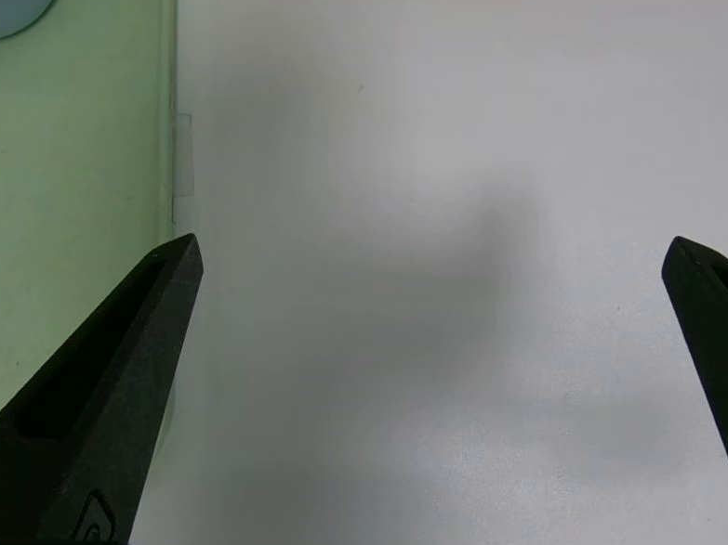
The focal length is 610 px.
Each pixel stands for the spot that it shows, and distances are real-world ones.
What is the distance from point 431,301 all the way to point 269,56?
109 millimetres

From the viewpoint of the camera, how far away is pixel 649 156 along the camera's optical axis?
8.30 inches

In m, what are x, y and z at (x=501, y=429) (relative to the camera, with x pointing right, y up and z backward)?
(0.047, -0.054, -0.205)

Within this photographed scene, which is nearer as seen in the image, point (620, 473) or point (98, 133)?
point (620, 473)

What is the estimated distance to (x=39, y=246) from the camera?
0.223m

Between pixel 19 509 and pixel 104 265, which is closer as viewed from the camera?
pixel 19 509

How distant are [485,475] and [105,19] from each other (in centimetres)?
21.7

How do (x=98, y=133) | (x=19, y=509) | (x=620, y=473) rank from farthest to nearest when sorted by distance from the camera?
(x=98, y=133)
(x=620, y=473)
(x=19, y=509)

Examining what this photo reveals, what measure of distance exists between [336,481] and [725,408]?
0.143 metres

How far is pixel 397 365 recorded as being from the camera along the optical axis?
0.690 feet

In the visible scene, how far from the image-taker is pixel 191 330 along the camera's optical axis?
0.217m

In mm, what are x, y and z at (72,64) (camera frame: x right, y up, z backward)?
(-109, 78, -229)

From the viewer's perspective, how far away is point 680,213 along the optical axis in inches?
8.19

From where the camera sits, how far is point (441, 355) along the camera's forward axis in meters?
0.210

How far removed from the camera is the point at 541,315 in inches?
8.20

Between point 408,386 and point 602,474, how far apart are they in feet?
0.236

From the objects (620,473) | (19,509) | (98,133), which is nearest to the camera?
(19,509)

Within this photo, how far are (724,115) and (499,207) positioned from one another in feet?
0.282

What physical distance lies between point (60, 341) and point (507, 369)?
0.160m

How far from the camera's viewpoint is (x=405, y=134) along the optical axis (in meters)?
0.218

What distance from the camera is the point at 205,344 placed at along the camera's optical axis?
0.216 metres

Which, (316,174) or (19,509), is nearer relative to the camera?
(19,509)

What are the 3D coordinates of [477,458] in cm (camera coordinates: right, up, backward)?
(3.9, -6.4, -20.5)
